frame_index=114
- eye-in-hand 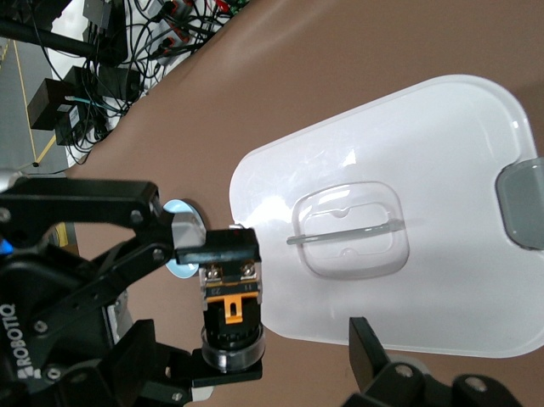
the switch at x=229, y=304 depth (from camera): 0.162 meters.
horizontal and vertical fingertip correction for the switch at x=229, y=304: 0.011 meters left, 0.011 meters up.
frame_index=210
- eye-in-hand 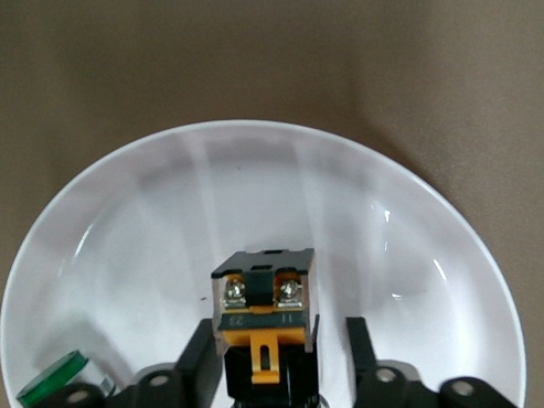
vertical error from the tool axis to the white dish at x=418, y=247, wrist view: 0.039 meters up.
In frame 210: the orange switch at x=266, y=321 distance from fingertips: 0.047 meters.
